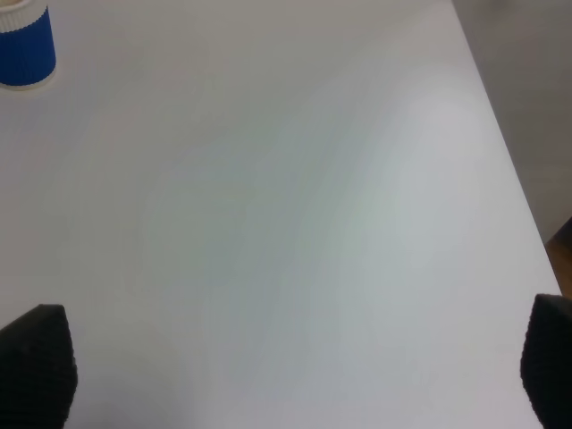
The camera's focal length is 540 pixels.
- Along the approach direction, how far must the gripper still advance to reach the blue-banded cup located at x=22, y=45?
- about 0.295 metres
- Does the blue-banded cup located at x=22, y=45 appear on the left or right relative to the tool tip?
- left
